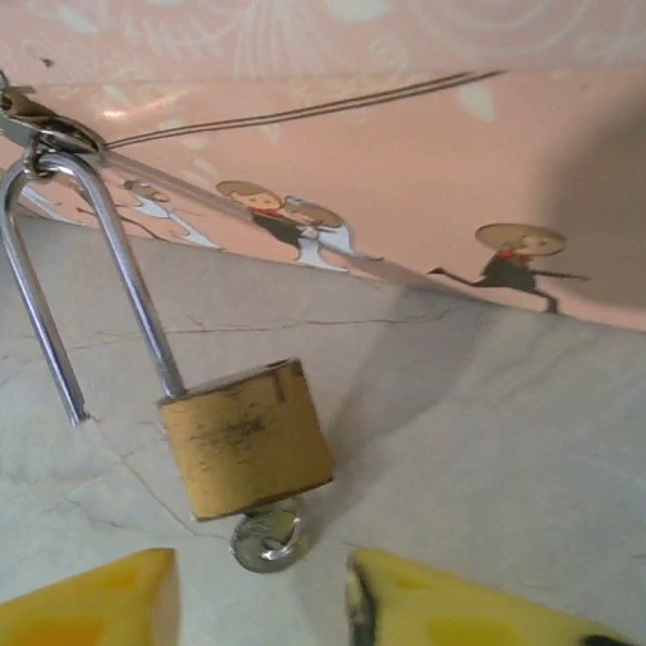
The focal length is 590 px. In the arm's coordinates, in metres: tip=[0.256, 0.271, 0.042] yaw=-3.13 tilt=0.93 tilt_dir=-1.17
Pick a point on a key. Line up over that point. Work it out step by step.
Key: pixel (268, 541)
Where the gripper would land: (331, 582)
Offset right in the image ≈ -0.011 m
Offset up in the image ≈ 0.008 m
Image right, in the arm's axes = (cos(yaw), sin(yaw)) = (cos(-3.13), sin(-3.13)) = (-1.000, -0.012)
Image up, in the arm's axes = (-sin(yaw), cos(yaw)) = (0.012, -1.000)
Move = offset right × image right + offset up × image up = -0.011 × (-1.000, -0.012) + 0.008 × (0.012, -1.000) = (0.011, -0.008) m
New position = tip + move = (0.256, 0.271) + (0.011, -0.008) = (0.267, 0.263) m
Distance to move = √(0.011² + (-0.008)²) = 0.014 m
Lined up before the move (within 0.02 m)? 0.014 < 0.02, so yes
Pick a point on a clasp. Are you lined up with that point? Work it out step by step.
Clasp: pixel (9, 104)
Where the gripper would land: (331, 582)
Offset right in the image ≈ -0.029 m
Offset up in the image ≈ 0.078 m
Image right, in the arm's axes = (cos(yaw), sin(yaw)) = (cos(-3.13), sin(-3.13)) = (-1.000, -0.012)
Image up, in the arm's axes = (-sin(yaw), cos(yaw)) = (0.012, -1.000)
Move = offset right × image right + offset up × image up = -0.029 × (-1.000, -0.012) + 0.078 × (0.012, -1.000) = (0.030, -0.078) m
New position = tip + move = (0.256, 0.271) + (0.030, -0.078) = (0.286, 0.193) m
Distance to move = √(0.030² + (-0.078)²) = 0.084 m
Lined up (within 0.02 m)? 0.084 ≥ 0.02, so no
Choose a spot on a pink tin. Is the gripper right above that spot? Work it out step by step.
Pink tin: pixel (410, 134)
Where the gripper would land: (331, 582)
Offset right in the image ≈ 0.036 m
Offset up in the image ≈ 0.052 m
Image right, in the arm's axes = (cos(yaw), sin(yaw)) = (cos(-3.13), sin(-3.13)) = (-1.000, -0.012)
Image up, in the arm's axes = (-sin(yaw), cos(yaw)) = (0.012, -1.000)
Move = offset right × image right + offset up × image up = 0.036 × (-1.000, -0.012) + 0.052 × (0.012, -1.000) = (-0.035, -0.052) m
New position = tip + move = (0.256, 0.271) + (-0.035, -0.052) = (0.221, 0.219) m
Distance to move = √((-0.035)² + (-0.052)²) = 0.063 m
Lined up (within 0.02 m)? 0.063 ≥ 0.02, so no
